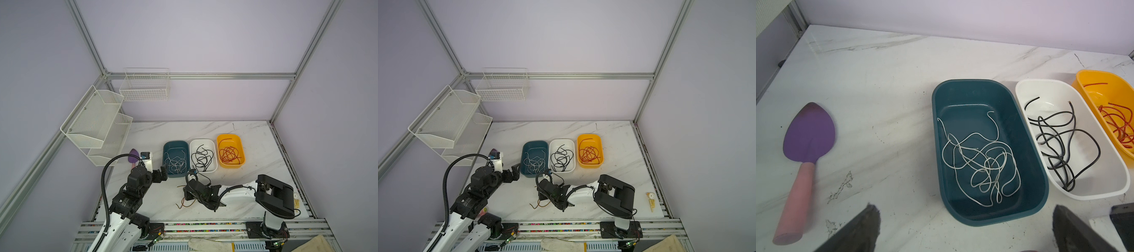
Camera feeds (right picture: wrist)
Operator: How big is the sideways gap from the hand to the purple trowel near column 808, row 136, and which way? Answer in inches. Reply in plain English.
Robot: The sideways correction needed to align the end effector with the purple trowel near column 808, row 136 is 10.5 inches left.
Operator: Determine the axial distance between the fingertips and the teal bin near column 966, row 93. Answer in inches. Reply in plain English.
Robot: Along the gripper's pointing direction, the teal bin near column 966, row 93 lies ahead of the fingertips by 11.6 inches.
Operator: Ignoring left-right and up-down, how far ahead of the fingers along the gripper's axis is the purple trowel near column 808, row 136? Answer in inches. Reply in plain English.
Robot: The remaining forward travel before the fingers are even with the purple trowel near column 808, row 136 is 7.5 inches.
